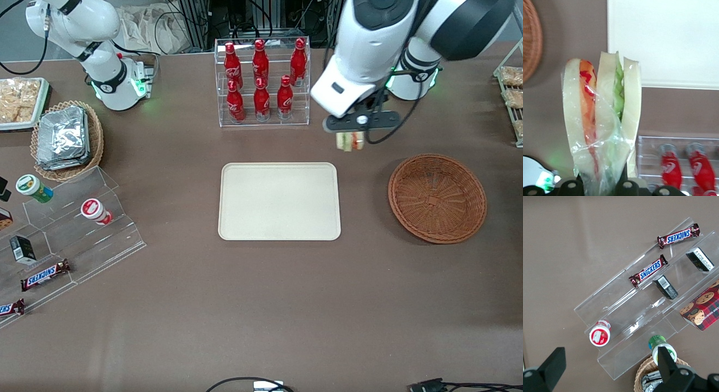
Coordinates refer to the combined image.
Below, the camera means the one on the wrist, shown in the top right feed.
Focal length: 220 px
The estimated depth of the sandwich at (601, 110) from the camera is 14.2cm.
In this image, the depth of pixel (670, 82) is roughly 56.2cm.
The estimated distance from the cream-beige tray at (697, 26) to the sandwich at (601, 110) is 44.1cm.
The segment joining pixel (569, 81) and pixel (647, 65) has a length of 42.0cm.
